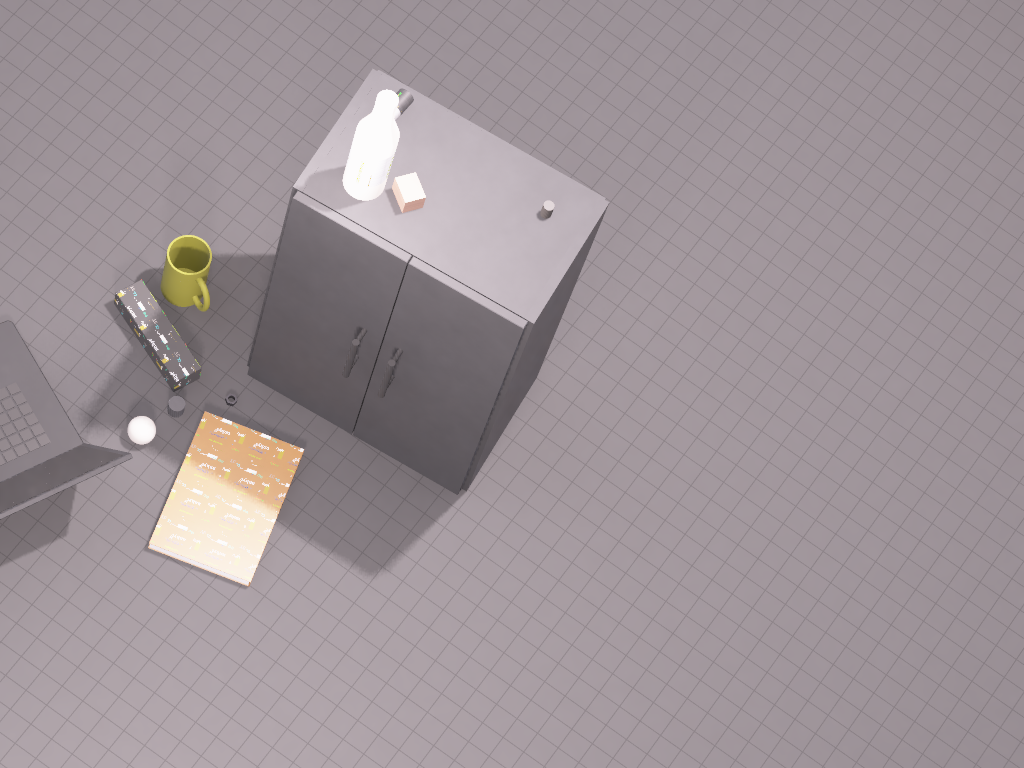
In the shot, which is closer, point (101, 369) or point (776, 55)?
point (101, 369)

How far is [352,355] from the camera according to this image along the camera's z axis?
5.447m

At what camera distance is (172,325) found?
571.8cm

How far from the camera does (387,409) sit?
220.75 inches

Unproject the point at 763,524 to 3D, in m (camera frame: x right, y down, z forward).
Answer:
(0.387, 0.216, 5.790)

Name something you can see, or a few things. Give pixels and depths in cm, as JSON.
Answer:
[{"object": "bottle", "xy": [373, 149], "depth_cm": 513.3}, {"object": "mug", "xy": [187, 272], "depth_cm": 580.0}]

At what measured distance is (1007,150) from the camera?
616.6 cm

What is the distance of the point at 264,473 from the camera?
222.82 inches

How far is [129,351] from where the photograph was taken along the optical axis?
572.9 centimetres

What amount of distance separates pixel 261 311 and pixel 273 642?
19.32 inches

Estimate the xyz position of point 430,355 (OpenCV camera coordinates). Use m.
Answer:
(-0.117, -0.041, 5.408)

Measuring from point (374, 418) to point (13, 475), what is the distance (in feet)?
1.785

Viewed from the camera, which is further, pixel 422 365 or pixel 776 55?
pixel 776 55

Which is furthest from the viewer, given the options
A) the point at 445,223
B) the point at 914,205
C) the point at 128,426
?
the point at 914,205

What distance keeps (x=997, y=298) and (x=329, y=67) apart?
1.132 m

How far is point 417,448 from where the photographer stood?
566.0 cm

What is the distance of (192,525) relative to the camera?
18.380 feet

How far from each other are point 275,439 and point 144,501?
0.727 ft
